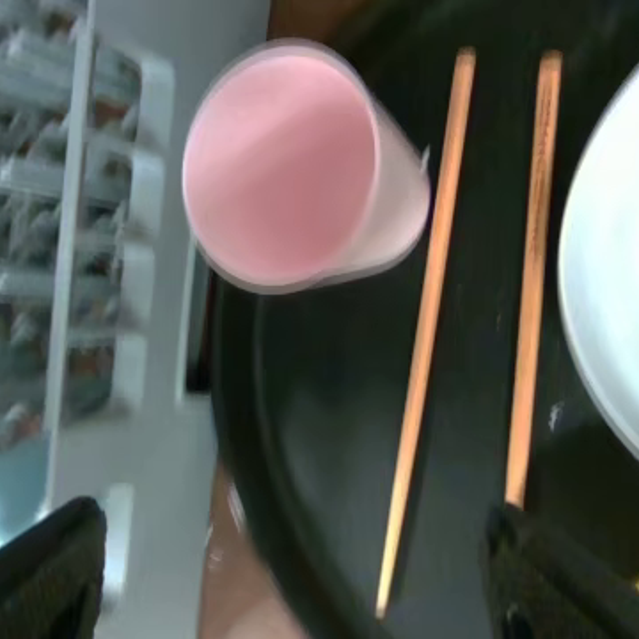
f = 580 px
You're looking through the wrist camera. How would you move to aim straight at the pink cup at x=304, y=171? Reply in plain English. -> The end effector points straight at the pink cup at x=304, y=171 after shifting 0.4 cm right and 3.3 cm up.
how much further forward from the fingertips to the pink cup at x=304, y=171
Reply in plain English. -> Projected onto the approach axis, the distance from the fingertips to the pink cup at x=304, y=171 comes to 13.9 cm.
